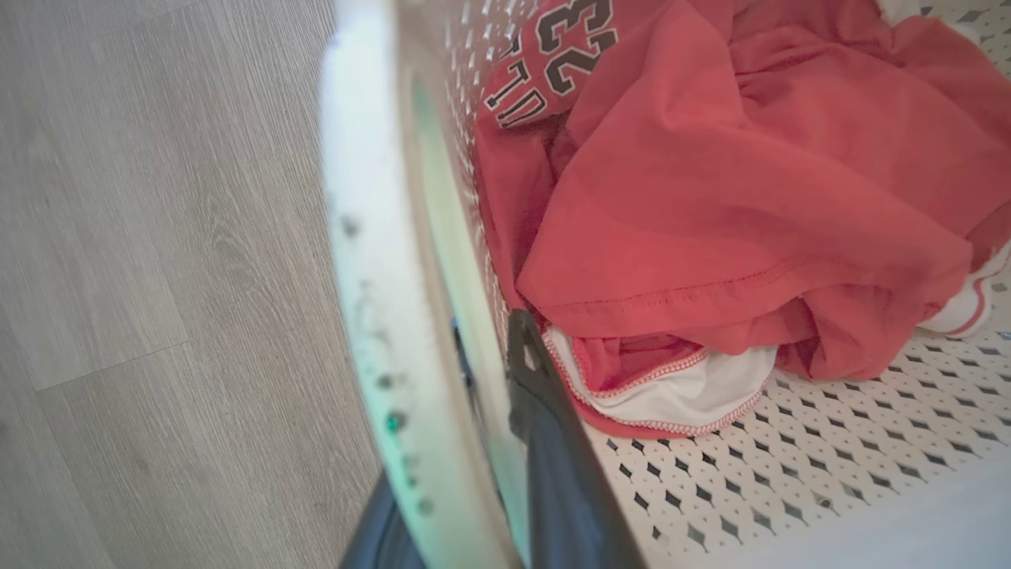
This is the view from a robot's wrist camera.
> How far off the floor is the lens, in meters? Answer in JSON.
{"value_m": 0.397}
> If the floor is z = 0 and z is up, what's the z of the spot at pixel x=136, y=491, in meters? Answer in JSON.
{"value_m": 0.000}
